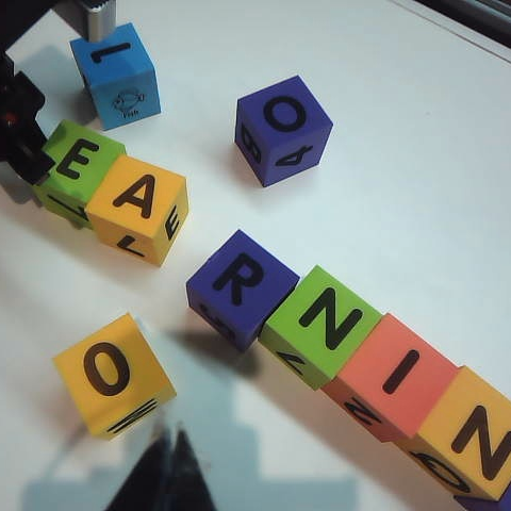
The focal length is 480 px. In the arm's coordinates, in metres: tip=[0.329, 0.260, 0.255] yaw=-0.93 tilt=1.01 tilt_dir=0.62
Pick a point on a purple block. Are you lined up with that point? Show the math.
Purple block: at (283, 127)
Going straight down, the gripper lands at: (196, 477)
Offset right in the image ~ 0.054 m
Offset up in the image ~ 0.223 m
Image right, in the arm's axes = (cos(yaw), sin(yaw)) = (cos(-0.93), sin(-0.93)) = (0.598, -0.802)
Image up, in the arm's axes = (-sin(yaw), cos(yaw)) = (0.802, 0.598)
Move = offset right * image right + offset up * image up = 0.054 * (0.598, -0.802) + 0.223 * (0.802, 0.598) = (0.211, 0.090) m
Target = tip + move = (0.329, 0.260) + (0.211, 0.090) = (0.540, 0.350) m
Length of the move = sqrt(0.211**2 + 0.090**2) = 0.229 m
Lined up (within 0.02 m)? 0.229 >= 0.02, so no
